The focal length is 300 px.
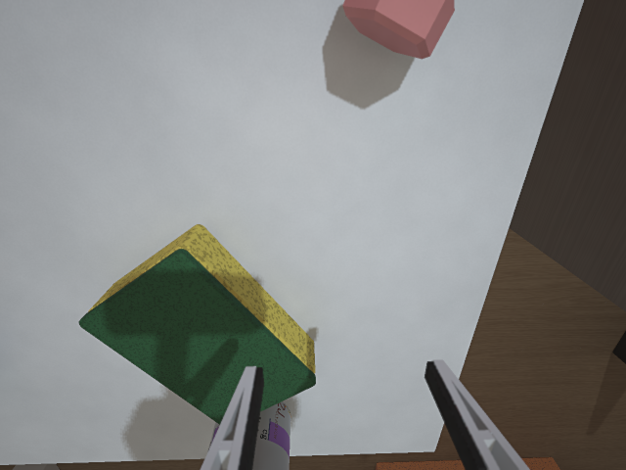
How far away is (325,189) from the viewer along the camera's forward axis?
5.87 inches

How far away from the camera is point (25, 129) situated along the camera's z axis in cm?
13.3

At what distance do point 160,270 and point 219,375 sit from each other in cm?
6.9

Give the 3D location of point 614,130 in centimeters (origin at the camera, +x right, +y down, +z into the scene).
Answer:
(44.5, -15.4, 44.7)

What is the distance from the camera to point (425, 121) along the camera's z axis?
0.136 metres

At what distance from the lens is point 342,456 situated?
1.485m

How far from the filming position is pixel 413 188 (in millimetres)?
150

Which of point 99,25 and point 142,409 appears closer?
point 99,25

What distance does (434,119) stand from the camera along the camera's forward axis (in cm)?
13.6

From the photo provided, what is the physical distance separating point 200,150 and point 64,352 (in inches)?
6.49

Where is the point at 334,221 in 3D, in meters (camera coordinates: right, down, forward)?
(0.011, -0.007, 0.157)

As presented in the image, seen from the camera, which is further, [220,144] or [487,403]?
[487,403]

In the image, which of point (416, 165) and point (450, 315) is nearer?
point (416, 165)

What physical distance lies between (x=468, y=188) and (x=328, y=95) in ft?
0.271

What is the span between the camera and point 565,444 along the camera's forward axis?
1.493 meters

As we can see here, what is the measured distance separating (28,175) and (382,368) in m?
0.227

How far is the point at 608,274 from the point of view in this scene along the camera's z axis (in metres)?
0.458
